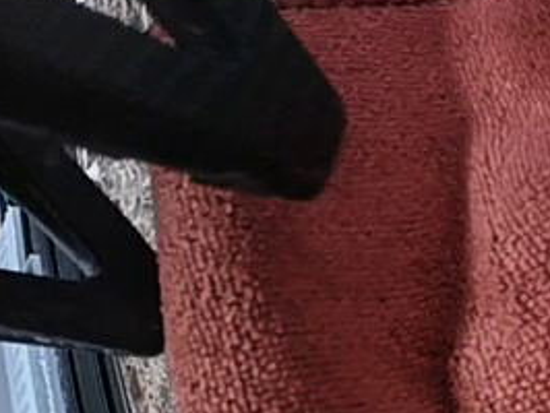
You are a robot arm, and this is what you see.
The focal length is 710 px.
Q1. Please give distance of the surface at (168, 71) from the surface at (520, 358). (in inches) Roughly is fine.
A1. Approx. 2 in

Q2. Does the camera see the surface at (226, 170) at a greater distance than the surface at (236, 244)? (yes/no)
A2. No

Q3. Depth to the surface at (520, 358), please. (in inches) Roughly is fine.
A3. Approx. 4 in

